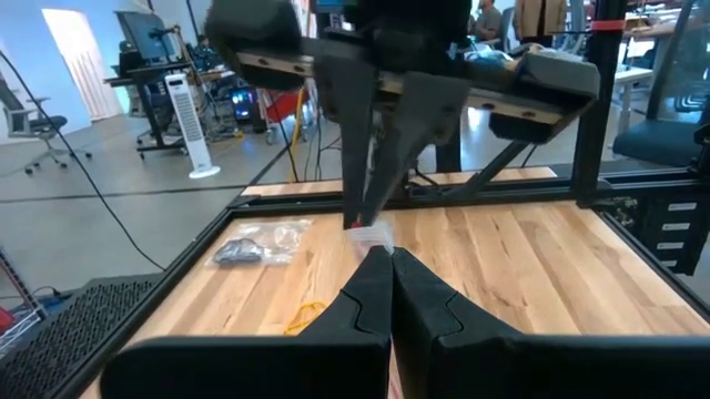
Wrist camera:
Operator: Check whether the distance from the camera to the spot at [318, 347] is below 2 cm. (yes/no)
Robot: No
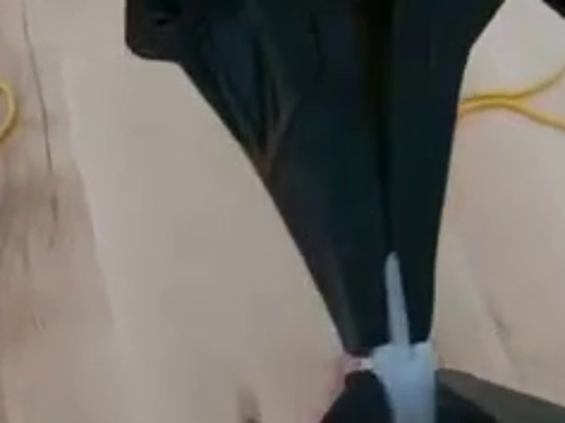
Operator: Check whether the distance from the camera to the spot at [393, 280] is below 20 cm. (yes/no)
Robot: Yes
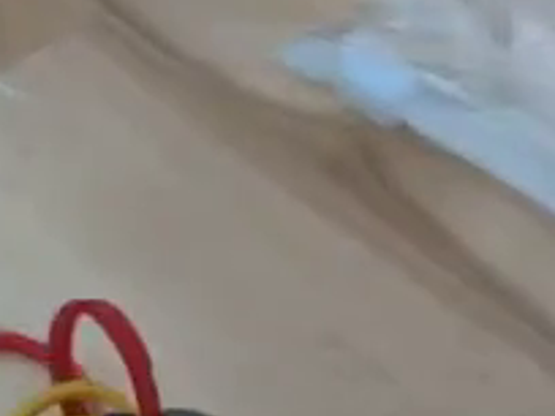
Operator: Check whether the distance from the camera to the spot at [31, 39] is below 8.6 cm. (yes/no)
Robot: No
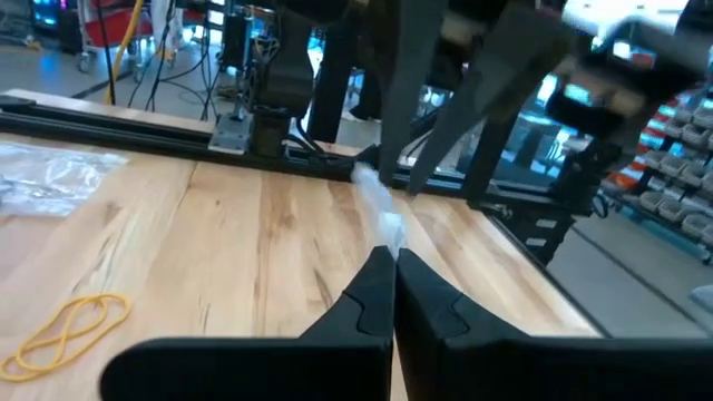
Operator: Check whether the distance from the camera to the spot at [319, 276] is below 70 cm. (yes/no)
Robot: Yes
